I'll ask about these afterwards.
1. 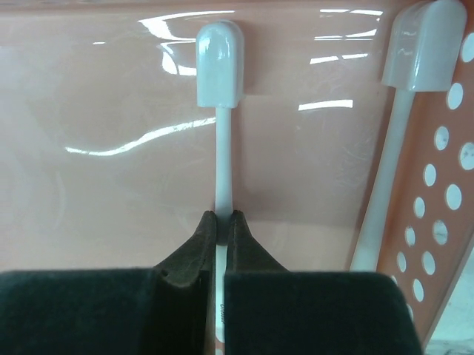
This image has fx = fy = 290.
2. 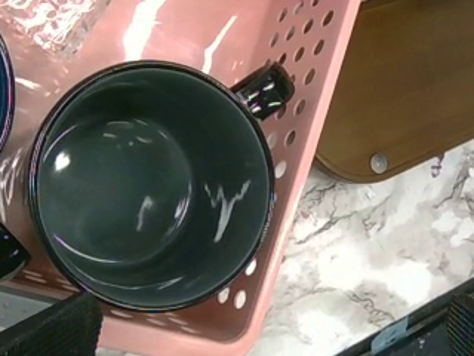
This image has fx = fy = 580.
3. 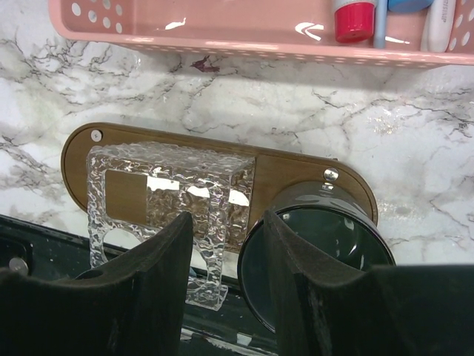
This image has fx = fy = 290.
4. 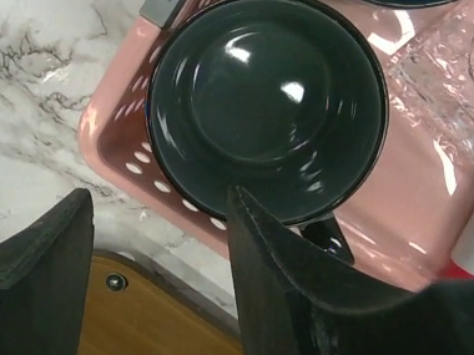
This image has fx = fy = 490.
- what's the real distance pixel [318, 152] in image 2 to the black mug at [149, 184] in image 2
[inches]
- 3.7 in
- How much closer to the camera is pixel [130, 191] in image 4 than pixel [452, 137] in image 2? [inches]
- 6.3 in
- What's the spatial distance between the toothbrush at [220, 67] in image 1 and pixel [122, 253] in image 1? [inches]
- 5.2 in
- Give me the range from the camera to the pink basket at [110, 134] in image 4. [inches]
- 8.0 in
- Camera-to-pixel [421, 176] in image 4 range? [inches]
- 11.1 in
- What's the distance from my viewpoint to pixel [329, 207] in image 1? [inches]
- 5.7 in
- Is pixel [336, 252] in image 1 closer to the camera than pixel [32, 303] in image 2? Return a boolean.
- true
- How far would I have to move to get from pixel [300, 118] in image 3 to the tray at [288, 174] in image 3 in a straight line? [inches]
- 2.1 in
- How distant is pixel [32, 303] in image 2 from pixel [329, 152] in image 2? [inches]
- 7.1 in
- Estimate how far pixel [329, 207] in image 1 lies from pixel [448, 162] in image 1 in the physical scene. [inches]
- 2.2 in
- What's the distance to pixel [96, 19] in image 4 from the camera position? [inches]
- 10.2 in
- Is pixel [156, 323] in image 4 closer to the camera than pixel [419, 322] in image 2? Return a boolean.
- true
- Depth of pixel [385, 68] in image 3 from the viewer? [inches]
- 9.3 in
